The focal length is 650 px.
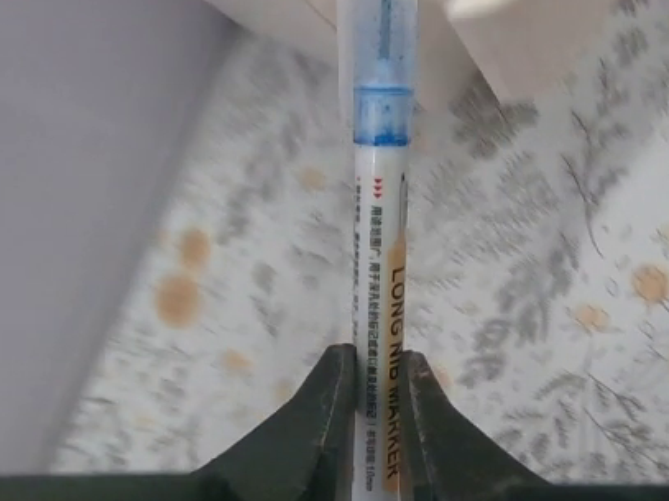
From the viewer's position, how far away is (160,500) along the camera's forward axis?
0.108ft

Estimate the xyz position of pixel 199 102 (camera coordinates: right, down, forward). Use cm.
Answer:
(-10.2, -11.2, 50.7)

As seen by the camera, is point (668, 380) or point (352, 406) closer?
point (352, 406)

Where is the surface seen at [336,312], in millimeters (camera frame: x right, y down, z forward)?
(2, 41, 425)

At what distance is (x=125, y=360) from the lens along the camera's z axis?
1.643ft

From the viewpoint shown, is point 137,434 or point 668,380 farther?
point 137,434

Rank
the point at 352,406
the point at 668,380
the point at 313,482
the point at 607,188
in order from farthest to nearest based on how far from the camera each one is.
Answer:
the point at 607,188, the point at 668,380, the point at 352,406, the point at 313,482

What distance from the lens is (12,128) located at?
0.405 meters

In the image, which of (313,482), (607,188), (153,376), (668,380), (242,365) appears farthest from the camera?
(153,376)

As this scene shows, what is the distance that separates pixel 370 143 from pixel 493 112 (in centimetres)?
28.4

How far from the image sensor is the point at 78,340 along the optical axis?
0.526 metres

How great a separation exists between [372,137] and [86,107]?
0.360m

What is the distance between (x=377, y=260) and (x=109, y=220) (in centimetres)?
40.3

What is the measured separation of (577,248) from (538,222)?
0.090ft

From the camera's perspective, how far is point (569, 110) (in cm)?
37.0

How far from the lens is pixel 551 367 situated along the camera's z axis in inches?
14.16

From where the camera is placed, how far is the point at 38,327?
49.0cm

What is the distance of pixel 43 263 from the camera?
467 mm

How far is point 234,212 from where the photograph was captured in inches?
18.43

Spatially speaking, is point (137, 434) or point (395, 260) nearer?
point (395, 260)

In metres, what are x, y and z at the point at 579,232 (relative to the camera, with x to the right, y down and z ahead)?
(0.140, -0.010, 0.360)

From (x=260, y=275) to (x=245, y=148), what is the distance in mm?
91

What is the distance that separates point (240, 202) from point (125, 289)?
0.134 meters
